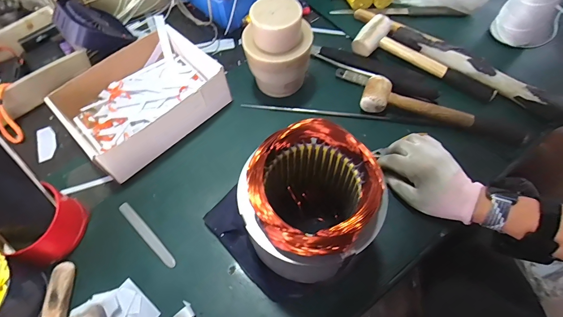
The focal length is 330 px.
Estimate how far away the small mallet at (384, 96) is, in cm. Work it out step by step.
Edges: (360, 98), (474, 115)
Physical span across the line of sight ≈ 19.7 cm
Span in the image = √((474 − 360)² + (115 − 98)²) = 115 px
Distance from the camera = focal length × physical span ÷ span in the image = 330 × 19.7 ÷ 115 = 56.5 cm
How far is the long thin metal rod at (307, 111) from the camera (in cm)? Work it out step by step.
Edges: (240, 105), (391, 119)
Physical span across the line of sight ≈ 26.7 cm
Span in the image = √((391 − 240)² + (119 − 105)²) = 152 px
Distance from the camera = focal length × physical span ÷ span in the image = 330 × 26.7 ÷ 152 = 58.0 cm
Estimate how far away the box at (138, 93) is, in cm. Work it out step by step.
Edges: (81, 149), (208, 55)
Physical span across the line of sight ≈ 26.7 cm
Span in the image = √((208 − 81)² + (149 − 55)²) = 158 px
Distance from the camera = focal length × physical span ÷ span in the image = 330 × 26.7 ÷ 158 = 55.8 cm
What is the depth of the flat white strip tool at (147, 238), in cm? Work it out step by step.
Edges: (122, 204), (174, 266)
Physical span across the line of sight ≈ 12.0 cm
Span in the image = √((174 − 122)² + (266 − 204)²) = 81 px
Distance from the camera = focal length × physical span ÷ span in the image = 330 × 12.0 ÷ 81 = 48.9 cm
